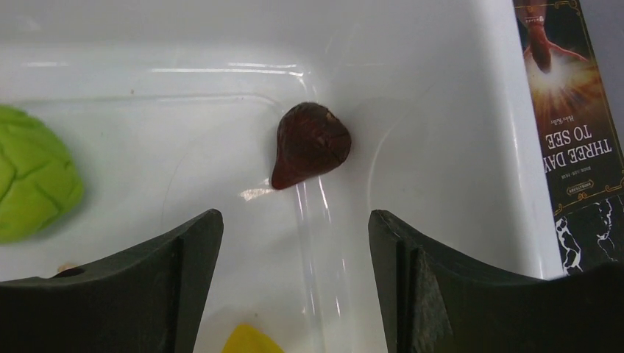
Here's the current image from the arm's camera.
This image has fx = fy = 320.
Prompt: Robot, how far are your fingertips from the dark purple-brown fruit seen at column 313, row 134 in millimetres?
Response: 67 mm

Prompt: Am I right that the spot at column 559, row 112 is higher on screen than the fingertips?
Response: yes

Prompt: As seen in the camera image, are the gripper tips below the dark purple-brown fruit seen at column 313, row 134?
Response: yes

